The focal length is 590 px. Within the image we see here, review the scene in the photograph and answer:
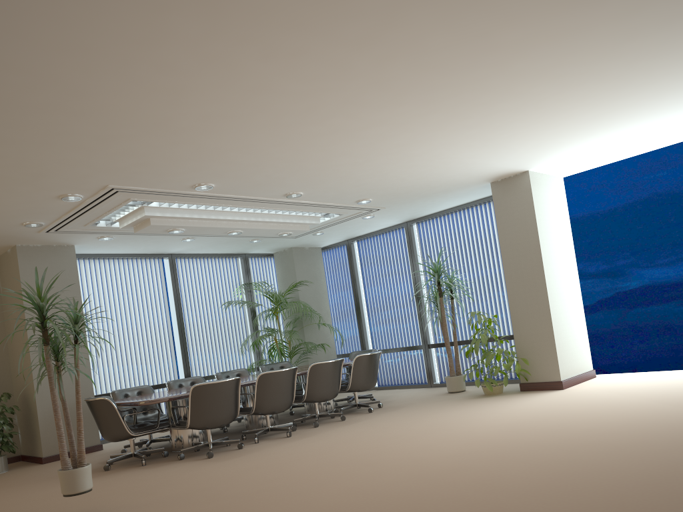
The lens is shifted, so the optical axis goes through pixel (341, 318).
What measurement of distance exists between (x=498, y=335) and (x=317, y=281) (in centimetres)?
402

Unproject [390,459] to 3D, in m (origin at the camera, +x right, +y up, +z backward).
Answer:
(0.44, -1.26, -5.26)

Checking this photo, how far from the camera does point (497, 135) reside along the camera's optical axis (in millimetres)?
6312

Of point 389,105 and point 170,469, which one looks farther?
point 170,469

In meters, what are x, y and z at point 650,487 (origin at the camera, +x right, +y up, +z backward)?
(1.84, -1.00, -3.50)

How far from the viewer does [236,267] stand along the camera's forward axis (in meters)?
11.7

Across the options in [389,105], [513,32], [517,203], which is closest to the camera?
[513,32]

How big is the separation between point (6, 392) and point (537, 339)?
772 cm

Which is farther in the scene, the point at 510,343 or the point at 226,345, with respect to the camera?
the point at 226,345

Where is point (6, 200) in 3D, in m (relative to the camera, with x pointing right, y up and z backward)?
(-3.48, 1.23, -6.10)

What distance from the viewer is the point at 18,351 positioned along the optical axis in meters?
8.42

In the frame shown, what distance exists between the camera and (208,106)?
14.8 ft

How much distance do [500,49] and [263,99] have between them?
5.87 feet

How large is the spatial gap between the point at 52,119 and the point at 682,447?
5194mm

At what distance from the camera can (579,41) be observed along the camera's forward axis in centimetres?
430

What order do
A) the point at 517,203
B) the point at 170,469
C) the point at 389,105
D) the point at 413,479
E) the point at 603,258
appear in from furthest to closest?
the point at 603,258, the point at 517,203, the point at 170,469, the point at 389,105, the point at 413,479

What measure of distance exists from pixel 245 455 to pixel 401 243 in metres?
5.82

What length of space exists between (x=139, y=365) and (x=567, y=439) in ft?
23.9

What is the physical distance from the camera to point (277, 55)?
12.7 ft

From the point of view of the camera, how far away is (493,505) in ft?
11.7

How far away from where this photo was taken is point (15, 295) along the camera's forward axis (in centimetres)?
833

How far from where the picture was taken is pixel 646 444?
449 cm

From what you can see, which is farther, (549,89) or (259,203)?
(259,203)
